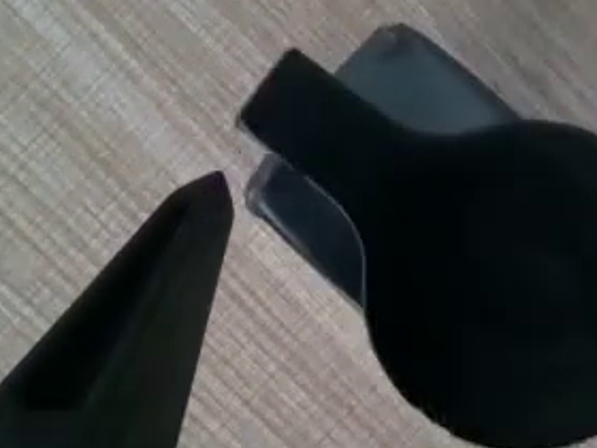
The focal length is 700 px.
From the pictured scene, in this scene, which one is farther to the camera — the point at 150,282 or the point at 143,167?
the point at 143,167

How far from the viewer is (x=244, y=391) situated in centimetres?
19.7

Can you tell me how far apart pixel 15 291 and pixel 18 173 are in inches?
1.20

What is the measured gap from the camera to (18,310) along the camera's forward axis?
7.90 inches

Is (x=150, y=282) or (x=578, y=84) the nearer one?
(x=150, y=282)

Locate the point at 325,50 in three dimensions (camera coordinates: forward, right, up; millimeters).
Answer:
(188, 8, 46)

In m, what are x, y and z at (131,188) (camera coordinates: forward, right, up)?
(0.195, -0.042, 0.009)

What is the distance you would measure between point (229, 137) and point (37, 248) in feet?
0.188

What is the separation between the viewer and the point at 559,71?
7.17 inches

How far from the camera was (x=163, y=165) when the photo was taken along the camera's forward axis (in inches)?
7.64

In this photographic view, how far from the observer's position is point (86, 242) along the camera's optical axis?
198 millimetres

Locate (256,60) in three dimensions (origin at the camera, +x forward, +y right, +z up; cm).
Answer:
(19.0, -1.0, 4.3)

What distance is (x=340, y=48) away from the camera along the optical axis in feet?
0.615

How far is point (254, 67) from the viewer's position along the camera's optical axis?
0.190 metres

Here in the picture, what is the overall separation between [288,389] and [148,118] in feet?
0.266

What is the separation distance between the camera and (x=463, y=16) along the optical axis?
184 millimetres

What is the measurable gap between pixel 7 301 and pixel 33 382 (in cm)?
12.3

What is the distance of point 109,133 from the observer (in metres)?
0.195
